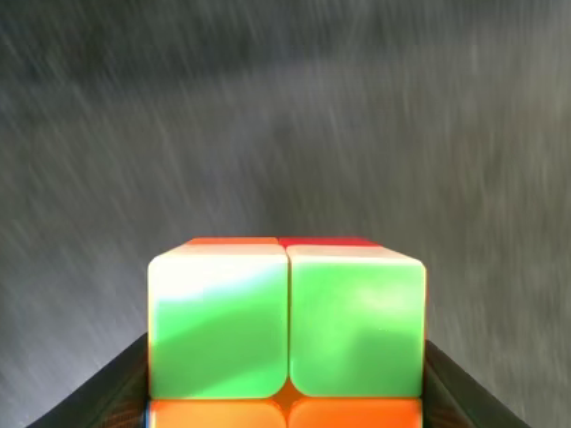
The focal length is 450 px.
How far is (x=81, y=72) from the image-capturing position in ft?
0.692

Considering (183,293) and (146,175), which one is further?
(146,175)

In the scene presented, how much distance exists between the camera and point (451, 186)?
20.9 centimetres

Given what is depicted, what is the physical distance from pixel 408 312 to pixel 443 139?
0.153 meters

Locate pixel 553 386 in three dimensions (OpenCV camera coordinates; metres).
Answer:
(0.119, 0.076, 0.196)

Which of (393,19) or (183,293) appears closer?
(183,293)

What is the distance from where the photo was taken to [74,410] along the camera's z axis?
0.208 feet

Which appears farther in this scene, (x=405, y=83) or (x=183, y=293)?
(x=405, y=83)

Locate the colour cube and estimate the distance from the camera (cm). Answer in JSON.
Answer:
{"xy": [286, 340], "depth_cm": 7.8}

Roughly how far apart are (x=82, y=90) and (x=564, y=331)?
24.9 centimetres

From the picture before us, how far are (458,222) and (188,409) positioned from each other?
164 millimetres

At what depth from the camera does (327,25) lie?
22.0 cm

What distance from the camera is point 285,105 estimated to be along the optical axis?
0.213m

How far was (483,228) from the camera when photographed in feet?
0.676

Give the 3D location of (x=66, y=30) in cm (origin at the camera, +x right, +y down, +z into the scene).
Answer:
(-10.6, -8.9, 21.4)

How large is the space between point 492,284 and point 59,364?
0.634ft

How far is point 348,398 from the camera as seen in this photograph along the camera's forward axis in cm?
7.9

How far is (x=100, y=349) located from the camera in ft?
0.628
